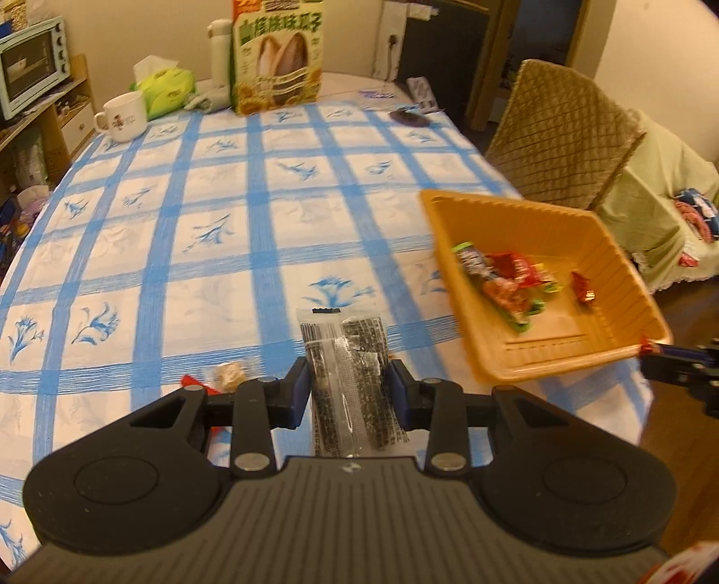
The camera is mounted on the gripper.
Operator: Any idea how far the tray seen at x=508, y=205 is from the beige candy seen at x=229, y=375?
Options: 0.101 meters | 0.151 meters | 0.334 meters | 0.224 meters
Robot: 0.334 meters
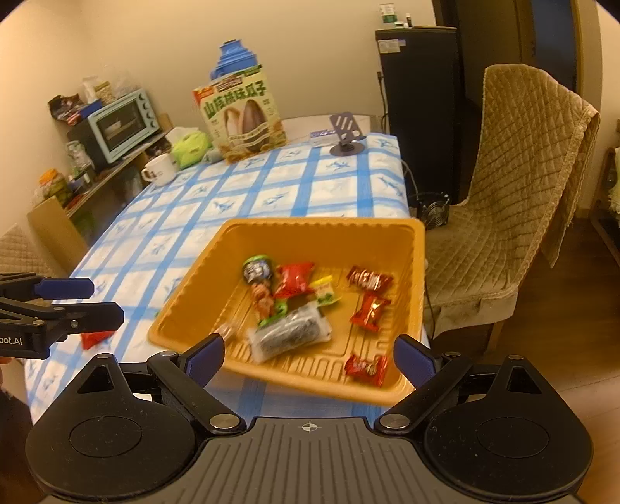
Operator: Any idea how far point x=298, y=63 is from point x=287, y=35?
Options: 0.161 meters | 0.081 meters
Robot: 0.161 meters
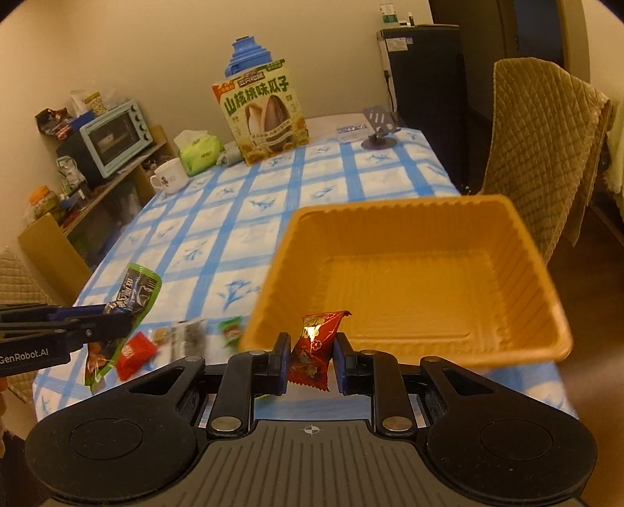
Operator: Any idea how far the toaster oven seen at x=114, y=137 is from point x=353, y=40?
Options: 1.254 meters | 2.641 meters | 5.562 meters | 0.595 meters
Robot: 1.254 meters
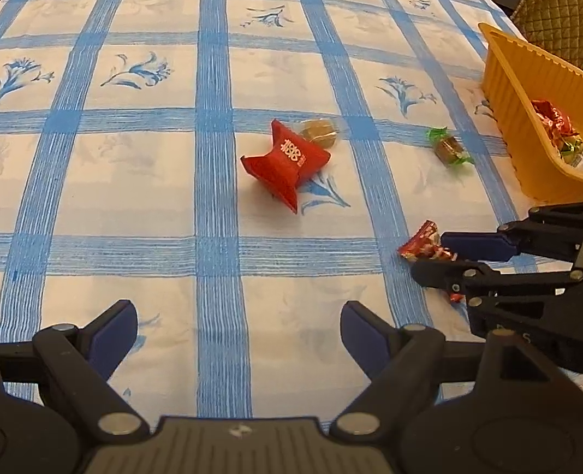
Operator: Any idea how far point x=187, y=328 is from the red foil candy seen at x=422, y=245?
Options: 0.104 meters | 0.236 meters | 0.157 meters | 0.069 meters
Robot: 0.157 meters
